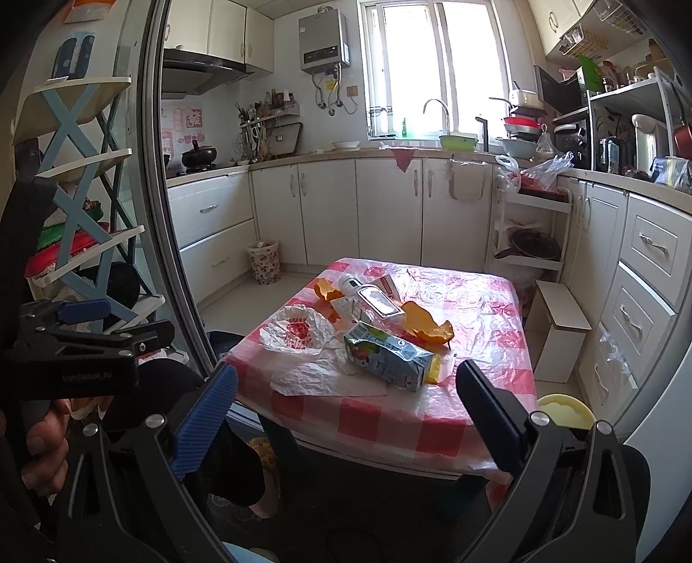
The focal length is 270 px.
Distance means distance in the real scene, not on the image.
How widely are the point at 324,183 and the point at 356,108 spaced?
0.788 meters

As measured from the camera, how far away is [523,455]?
2.32 inches

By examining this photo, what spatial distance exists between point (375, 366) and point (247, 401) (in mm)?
216

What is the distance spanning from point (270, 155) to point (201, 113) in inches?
29.06

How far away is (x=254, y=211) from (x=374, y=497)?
174.7cm

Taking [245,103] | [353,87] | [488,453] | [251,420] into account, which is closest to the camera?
[488,453]

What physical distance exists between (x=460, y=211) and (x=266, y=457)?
134.8cm

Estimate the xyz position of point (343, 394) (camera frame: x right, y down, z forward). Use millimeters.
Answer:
(-3, 141, 342)

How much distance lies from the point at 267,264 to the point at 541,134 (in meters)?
1.879

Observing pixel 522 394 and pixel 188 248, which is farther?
pixel 188 248

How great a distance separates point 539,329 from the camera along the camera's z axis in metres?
1.002

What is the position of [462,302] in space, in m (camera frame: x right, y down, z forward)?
(0.257, 0.026, 0.548)

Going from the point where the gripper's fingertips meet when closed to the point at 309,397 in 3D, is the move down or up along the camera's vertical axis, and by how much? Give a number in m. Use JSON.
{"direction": "down", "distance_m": 0.113}

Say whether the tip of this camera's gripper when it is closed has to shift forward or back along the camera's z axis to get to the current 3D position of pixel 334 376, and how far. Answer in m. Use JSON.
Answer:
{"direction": "forward", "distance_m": 0.238}

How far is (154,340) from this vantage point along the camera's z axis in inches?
5.05

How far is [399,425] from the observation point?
30.1cm

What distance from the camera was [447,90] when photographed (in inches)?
56.29

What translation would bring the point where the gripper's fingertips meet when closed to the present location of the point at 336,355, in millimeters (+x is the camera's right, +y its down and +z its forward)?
(-16, 65, 279)

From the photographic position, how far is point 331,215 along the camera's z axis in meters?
1.546

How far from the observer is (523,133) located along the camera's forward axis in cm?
109.7

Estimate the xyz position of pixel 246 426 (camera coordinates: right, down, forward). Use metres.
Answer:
(-0.328, 0.448, 0.748)

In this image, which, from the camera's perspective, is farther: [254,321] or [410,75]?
[410,75]

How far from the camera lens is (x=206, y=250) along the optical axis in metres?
1.367

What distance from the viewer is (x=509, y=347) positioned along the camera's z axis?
394 mm

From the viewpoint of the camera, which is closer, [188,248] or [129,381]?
[129,381]

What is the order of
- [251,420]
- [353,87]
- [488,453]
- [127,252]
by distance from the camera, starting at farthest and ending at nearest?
[353,87] → [251,420] → [127,252] → [488,453]

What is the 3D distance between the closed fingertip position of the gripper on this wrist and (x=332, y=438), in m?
0.265
